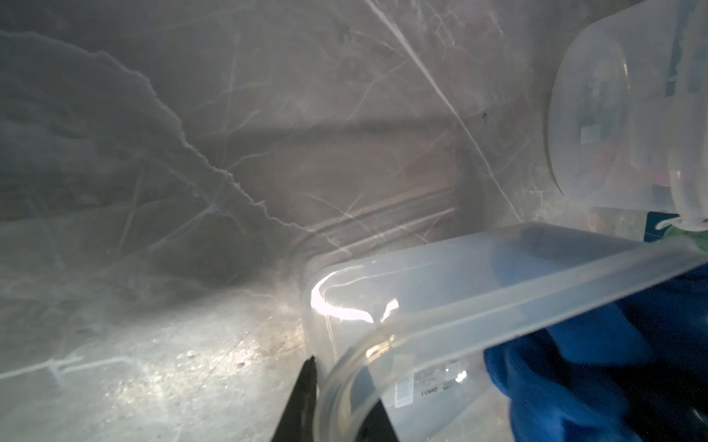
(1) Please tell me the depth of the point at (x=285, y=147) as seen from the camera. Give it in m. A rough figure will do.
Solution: 0.12 metres
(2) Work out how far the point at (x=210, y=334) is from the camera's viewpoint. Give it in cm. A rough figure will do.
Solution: 12 centimetres
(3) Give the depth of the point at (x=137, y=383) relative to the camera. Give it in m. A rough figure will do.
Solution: 0.10 metres
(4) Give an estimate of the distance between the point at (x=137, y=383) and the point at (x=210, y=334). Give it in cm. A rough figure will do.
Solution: 3 centimetres
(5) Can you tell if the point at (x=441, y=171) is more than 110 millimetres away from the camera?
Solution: yes
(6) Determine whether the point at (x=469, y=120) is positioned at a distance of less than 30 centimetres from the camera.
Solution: yes
